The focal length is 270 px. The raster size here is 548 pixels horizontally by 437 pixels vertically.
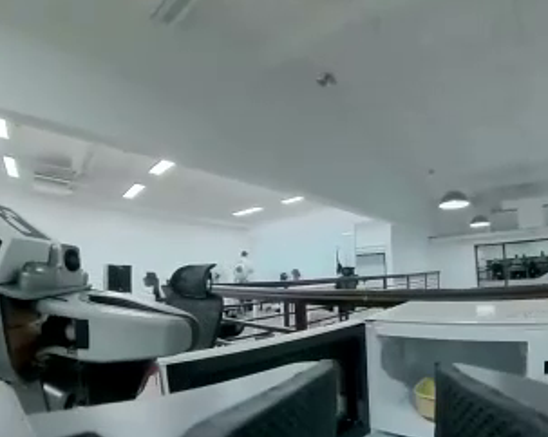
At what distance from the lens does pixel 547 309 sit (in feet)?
1.004

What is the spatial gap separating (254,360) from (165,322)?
23.1 centimetres

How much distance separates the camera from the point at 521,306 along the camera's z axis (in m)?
0.375

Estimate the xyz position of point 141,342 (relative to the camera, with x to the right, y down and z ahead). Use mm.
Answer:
(-85, 73, 168)

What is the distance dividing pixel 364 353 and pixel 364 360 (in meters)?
0.014

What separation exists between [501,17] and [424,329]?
3.123 m

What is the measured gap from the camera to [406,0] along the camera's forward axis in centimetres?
193.1

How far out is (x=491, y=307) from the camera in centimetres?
41.1

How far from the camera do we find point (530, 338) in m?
0.250

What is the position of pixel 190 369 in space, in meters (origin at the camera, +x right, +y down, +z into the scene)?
(-0.110, 0.177, 0.325)

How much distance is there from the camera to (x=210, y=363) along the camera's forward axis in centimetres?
33.9

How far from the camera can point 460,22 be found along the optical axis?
6.300 ft

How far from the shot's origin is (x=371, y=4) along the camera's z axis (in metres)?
2.072

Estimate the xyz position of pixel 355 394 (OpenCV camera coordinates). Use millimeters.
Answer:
(130, 337, 452)

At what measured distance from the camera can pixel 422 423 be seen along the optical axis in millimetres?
394
